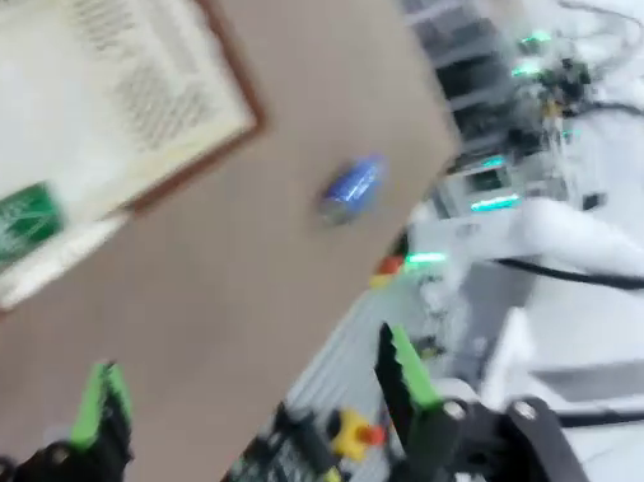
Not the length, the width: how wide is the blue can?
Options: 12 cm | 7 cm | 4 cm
7 cm
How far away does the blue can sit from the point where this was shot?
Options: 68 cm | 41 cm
68 cm
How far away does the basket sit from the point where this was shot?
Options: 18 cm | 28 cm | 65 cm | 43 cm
43 cm
